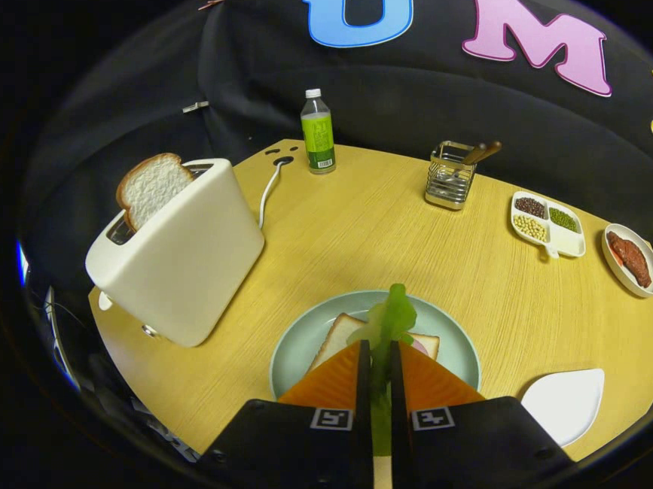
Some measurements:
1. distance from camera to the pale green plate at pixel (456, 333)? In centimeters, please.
around 21 cm
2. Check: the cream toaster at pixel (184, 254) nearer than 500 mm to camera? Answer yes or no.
yes
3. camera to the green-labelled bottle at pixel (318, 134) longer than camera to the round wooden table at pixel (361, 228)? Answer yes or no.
yes
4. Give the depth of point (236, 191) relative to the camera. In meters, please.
around 0.30 m
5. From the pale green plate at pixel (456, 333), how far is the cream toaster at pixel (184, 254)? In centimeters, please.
around 30 cm
